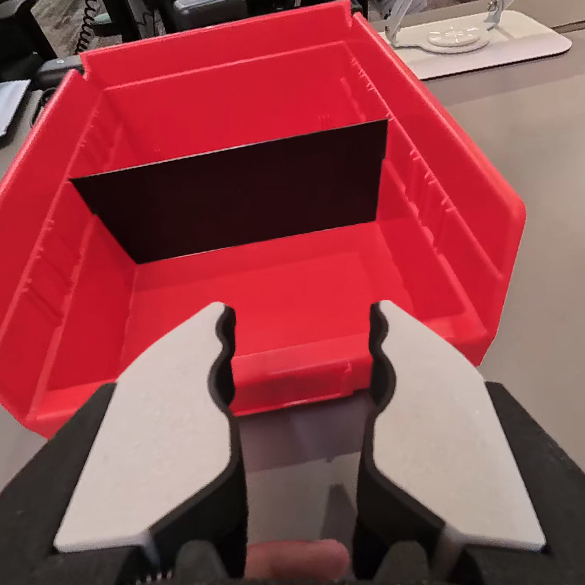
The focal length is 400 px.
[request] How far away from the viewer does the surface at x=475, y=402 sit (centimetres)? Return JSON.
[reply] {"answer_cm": 8.2}
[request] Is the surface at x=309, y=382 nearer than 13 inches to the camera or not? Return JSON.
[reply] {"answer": true}
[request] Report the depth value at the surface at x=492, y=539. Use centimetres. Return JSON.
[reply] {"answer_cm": 5.6}
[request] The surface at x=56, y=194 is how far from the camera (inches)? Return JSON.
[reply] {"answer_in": 9.4}
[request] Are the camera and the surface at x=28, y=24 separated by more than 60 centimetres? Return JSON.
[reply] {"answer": true}
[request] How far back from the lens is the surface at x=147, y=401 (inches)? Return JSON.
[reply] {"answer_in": 3.3}
